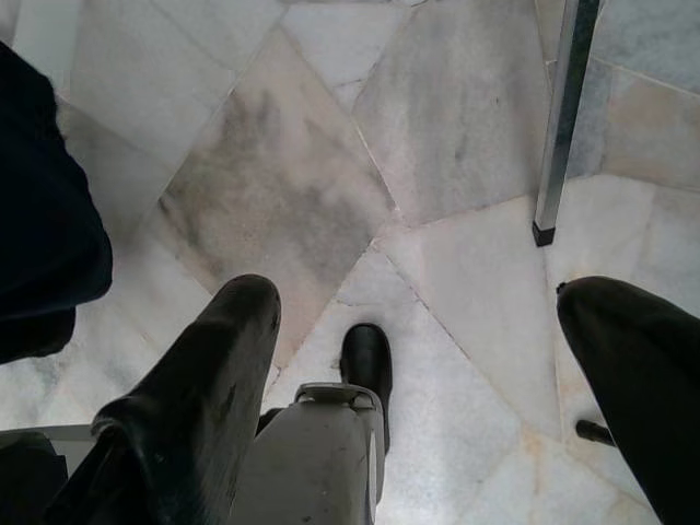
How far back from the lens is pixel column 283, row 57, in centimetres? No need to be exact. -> 63 centimetres
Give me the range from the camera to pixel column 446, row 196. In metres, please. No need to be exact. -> 0.60 metres
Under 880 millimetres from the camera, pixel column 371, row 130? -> yes
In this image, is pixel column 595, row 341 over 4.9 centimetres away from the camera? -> yes
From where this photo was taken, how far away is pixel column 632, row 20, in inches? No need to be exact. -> 23 inches
